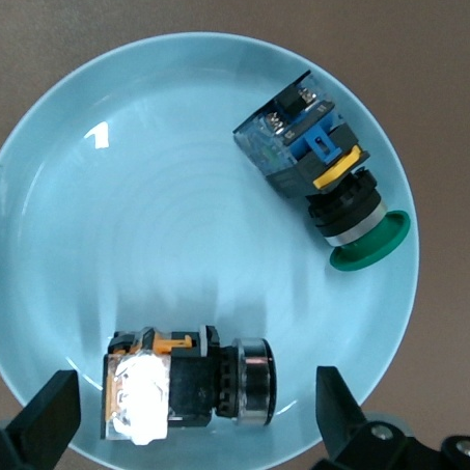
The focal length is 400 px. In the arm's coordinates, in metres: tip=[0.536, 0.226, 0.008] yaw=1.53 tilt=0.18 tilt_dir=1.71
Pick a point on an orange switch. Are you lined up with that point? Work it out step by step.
Orange switch: pixel (187, 382)
Where the gripper would land: (200, 377)
Error right in the image ≈ -0.006 m
Error up in the image ≈ 0.004 m
Image right, in the arm's axes = (cos(yaw), sin(yaw)) = (cos(1.53), sin(1.53)) = (0.041, 0.999)
Image up, in the arm's axes = (-sin(yaw), cos(yaw)) = (-0.999, 0.041)
Move = error right × image right + error up × image up = -0.006 × (0.041, 0.999) + 0.004 × (-0.999, 0.041) = (-0.004, -0.006) m
New position = tip + move = (0.536, 0.226) + (-0.004, -0.006) = (0.532, 0.220) m
Length of the move = √((-0.004)² + (-0.006)²) = 0.007 m
Lined up (within 0.02 m)? 0.007 < 0.02, so yes
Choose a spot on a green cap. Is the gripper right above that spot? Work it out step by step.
Green cap: pixel (372, 244)
Where the gripper would land: (200, 377)
Error right in the image ≈ 0.074 m
Error up in the image ≈ 0.052 m
Image right, in the arm's axes = (cos(yaw), sin(yaw)) = (cos(1.53), sin(1.53)) = (0.041, 0.999)
Image up, in the arm's axes = (-sin(yaw), cos(yaw)) = (-0.999, 0.041)
Move = error right × image right + error up × image up = 0.074 × (0.041, 0.999) + 0.052 × (-0.999, 0.041) = (-0.049, 0.076) m
New position = tip + move = (0.536, 0.226) + (-0.049, 0.076) = (0.487, 0.302) m
Length of the move = √((-0.049)² + 0.076²) = 0.090 m
Lined up (within 0.02 m)? 0.090 ≥ 0.02, so no
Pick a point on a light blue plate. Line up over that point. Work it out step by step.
Light blue plate: pixel (149, 231)
Where the gripper would land: (200, 377)
Error right in the image ≈ -0.018 m
Error up in the image ≈ 0.058 m
Image right, in the arm's axes = (cos(yaw), sin(yaw)) = (cos(1.53), sin(1.53)) = (0.041, 0.999)
Image up, in the arm's axes = (-sin(yaw), cos(yaw)) = (-0.999, 0.041)
Move = error right × image right + error up × image up = -0.018 × (0.041, 0.999) + 0.058 × (-0.999, 0.041) = (-0.059, -0.016) m
New position = tip + move = (0.536, 0.226) + (-0.059, -0.016) = (0.477, 0.210) m
Length of the move = √((-0.059)² + (-0.016)²) = 0.061 m
Lined up before the move (within 0.02 m)? 0.061 ≥ 0.02, so no
